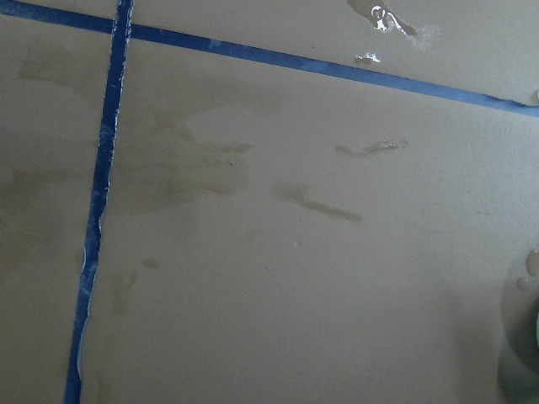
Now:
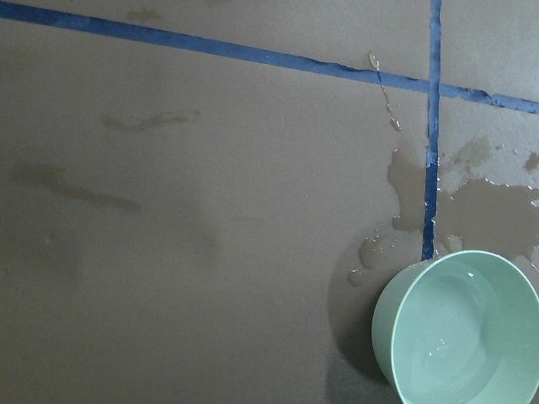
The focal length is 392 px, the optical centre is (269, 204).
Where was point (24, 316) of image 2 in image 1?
[278, 304]
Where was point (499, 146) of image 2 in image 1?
out of view
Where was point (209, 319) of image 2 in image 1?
[411, 313]
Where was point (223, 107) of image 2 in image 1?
[424, 137]
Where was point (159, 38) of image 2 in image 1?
[377, 79]
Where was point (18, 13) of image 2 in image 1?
[276, 59]
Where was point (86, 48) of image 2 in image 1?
[324, 88]
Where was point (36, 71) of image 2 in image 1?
[288, 106]
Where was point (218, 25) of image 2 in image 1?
[421, 68]
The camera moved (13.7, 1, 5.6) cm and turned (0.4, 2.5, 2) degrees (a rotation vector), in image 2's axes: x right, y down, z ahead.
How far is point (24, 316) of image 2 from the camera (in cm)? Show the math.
Same point in image 1: (278, 304)
Lens distortion: small
Without the rotation = (278, 304) rotated by (-0.4, -2.5, -2) degrees = (264, 307)
Disparity in x = 264 - 24 = 240 px
Pixels from centre = 264 - 269 = -5 px
Depth = (focal length × move right - pixels from centre × move ahead) / disparity = (392 × 13.7 - (-5) × 5.6) / 240 = (5370.4 - (-28)) / 240 = 5398.4 / 240 = 22.5 cm
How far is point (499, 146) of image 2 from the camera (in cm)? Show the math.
Same point in image 1: out of view, so can't triangulate
Depth by eye ≈ 31.6 cm
